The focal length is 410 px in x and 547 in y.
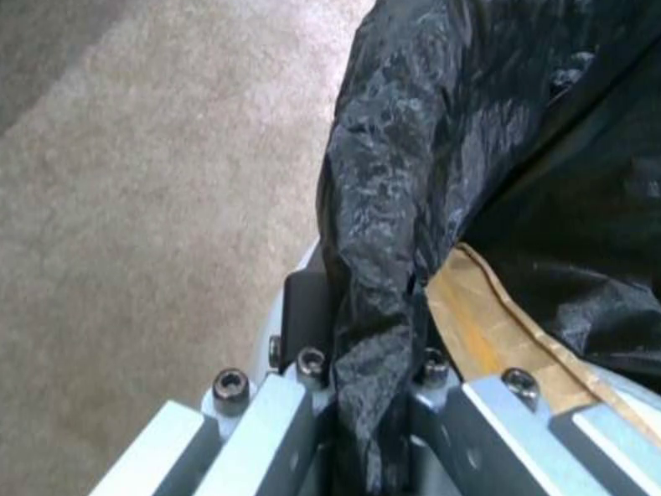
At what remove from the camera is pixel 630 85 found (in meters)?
0.189

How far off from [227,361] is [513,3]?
38.6cm

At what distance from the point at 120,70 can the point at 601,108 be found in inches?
22.38

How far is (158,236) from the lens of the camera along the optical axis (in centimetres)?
47.8

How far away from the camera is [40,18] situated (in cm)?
54.7

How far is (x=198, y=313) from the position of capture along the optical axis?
1.499 ft

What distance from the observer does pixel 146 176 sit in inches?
19.88

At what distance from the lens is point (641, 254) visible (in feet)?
0.706

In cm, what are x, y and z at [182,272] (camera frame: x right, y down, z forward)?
(-17.4, 2.1, 47.0)

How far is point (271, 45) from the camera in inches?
27.12

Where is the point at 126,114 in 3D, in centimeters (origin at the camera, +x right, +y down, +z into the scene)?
(-27.1, -13.3, 53.2)

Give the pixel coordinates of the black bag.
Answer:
(493, 132)

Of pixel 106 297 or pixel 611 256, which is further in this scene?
pixel 106 297

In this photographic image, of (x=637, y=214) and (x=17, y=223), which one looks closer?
(x=637, y=214)

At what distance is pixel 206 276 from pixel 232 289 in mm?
33

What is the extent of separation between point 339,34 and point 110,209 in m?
0.484

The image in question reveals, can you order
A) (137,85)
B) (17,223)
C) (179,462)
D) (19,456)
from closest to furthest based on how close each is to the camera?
(179,462) → (19,456) → (17,223) → (137,85)

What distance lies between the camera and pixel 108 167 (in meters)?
0.490
